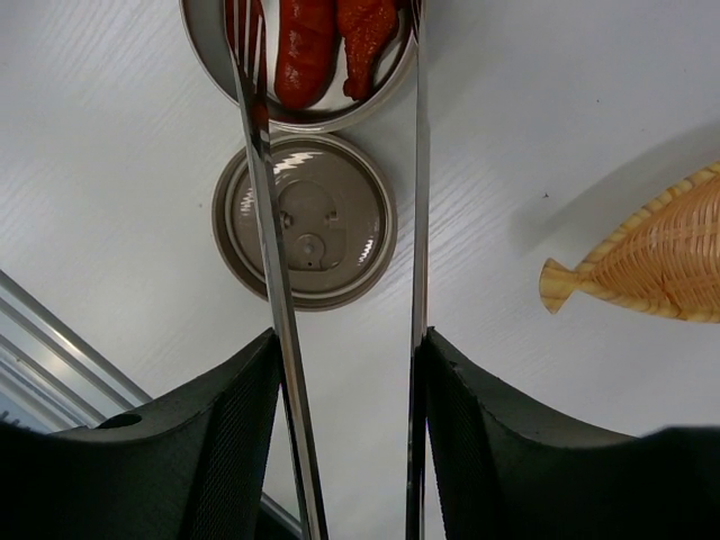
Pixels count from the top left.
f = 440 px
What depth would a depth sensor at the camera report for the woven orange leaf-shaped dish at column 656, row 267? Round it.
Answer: 0.26 metres.
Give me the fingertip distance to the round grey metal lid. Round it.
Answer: 0.14 metres.
